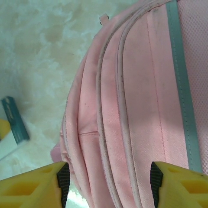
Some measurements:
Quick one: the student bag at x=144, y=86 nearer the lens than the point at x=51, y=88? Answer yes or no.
yes
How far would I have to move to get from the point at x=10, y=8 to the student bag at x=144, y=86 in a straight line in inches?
~14.1 inches
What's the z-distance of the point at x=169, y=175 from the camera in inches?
~2.8 inches
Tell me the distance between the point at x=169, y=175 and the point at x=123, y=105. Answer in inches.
~3.8 inches
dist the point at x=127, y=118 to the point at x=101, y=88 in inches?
~1.8 inches
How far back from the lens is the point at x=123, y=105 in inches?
~6.4 inches
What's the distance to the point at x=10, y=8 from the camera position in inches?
~14.2 inches
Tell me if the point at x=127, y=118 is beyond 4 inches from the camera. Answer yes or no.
yes
